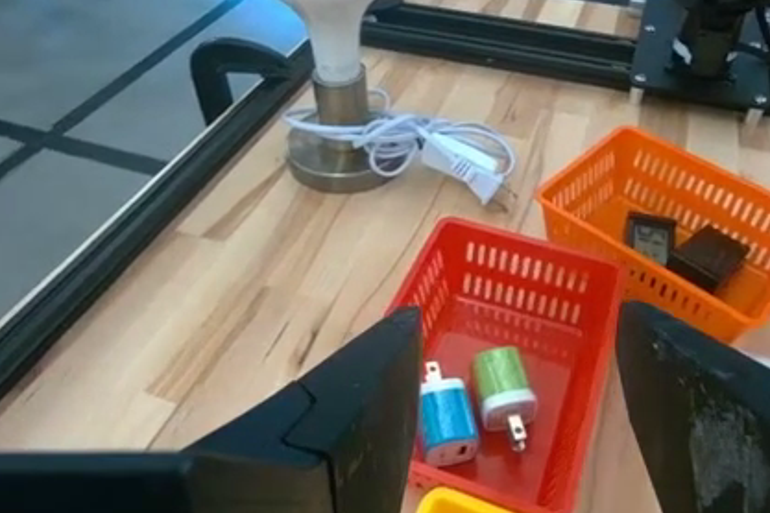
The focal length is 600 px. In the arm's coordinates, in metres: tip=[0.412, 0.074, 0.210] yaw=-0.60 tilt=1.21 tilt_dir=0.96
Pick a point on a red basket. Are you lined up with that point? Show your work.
Red basket: pixel (506, 292)
Where the gripper would land if lowered straight down: below the image
Gap right in the image ≈ 0.013 m
Gap up in the image ≈ 0.186 m
Image right, in the arm's axes = (cos(yaw), sin(yaw)) = (cos(-0.60), sin(-0.60)) = (0.825, -0.565)
Image up, in the arm's axes = (-sin(yaw), cos(yaw)) = (0.565, 0.825)
Move = gap right × image right + gap up × image up = 0.013 × (0.825, -0.565) + 0.186 × (0.565, 0.825) = (0.116, 0.146) m
New position = tip + move = (0.412, 0.074) + (0.116, 0.146) = (0.528, 0.220) m
Distance to move = √(0.116² + 0.146²) = 0.186 m
Lined up (within 0.02 m)? 0.186 ≥ 0.02, so no
